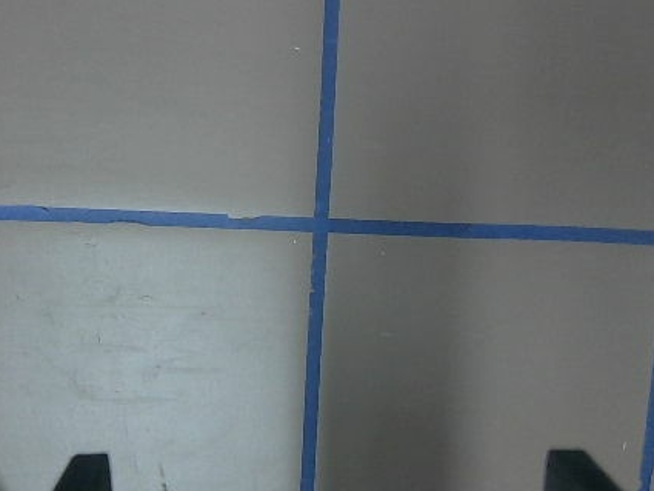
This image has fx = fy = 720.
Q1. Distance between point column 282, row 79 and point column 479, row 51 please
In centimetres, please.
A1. 13.0 centimetres

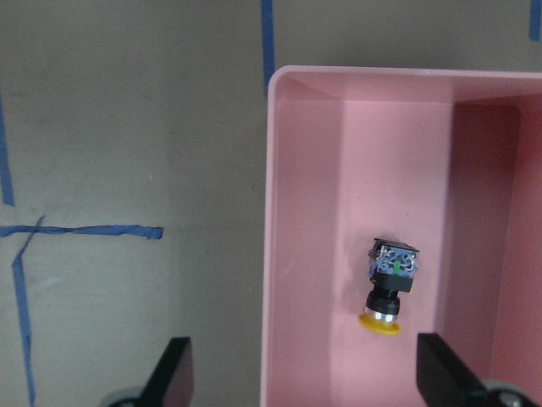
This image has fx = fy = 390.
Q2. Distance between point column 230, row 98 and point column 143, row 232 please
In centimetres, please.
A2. 14.4 centimetres

